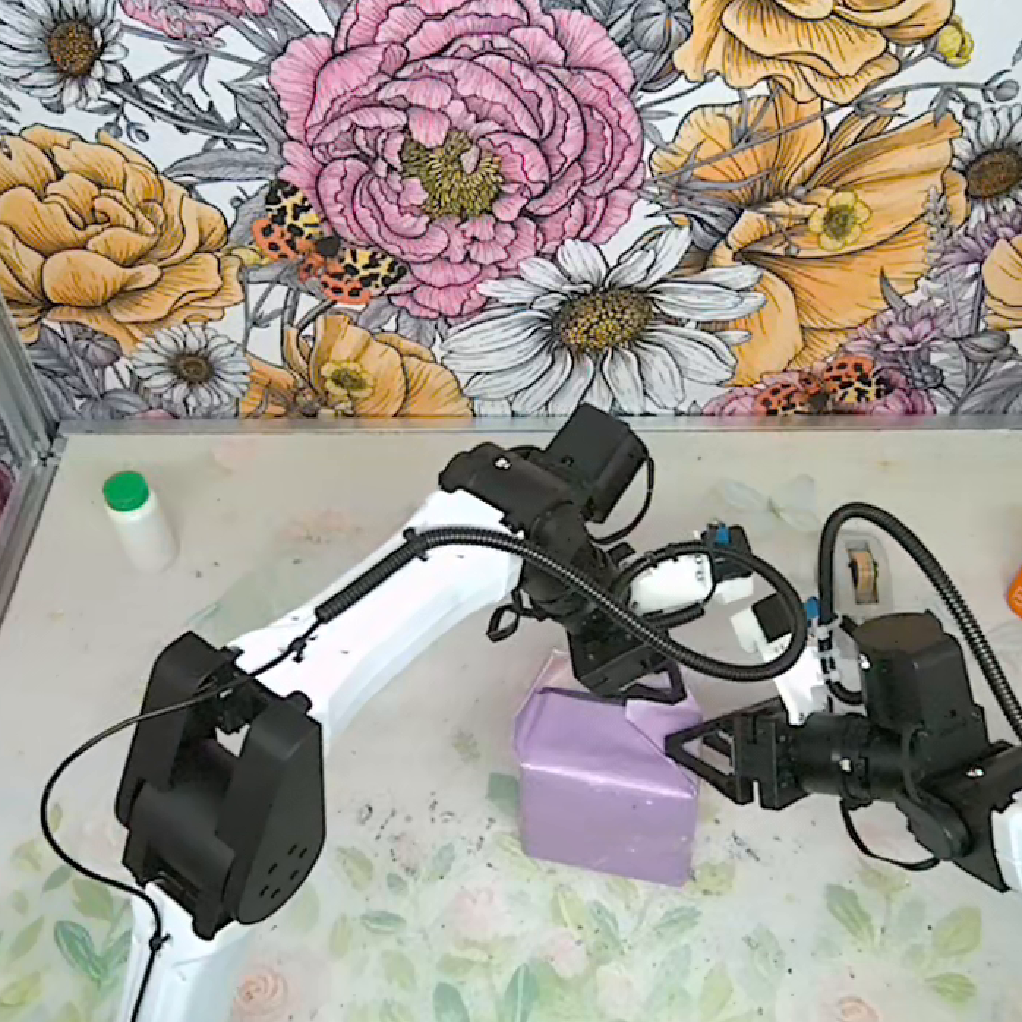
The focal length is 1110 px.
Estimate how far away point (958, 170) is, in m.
1.058
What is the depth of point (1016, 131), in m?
1.025
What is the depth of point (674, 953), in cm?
87.0
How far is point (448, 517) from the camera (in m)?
0.641
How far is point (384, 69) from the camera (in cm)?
98.1
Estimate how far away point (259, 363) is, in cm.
123.5
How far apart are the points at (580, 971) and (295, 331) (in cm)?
70.7
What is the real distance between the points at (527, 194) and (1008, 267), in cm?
50.2
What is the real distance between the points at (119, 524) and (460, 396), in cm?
40.5
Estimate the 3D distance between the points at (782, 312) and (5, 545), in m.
0.869
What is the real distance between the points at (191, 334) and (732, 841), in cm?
75.7
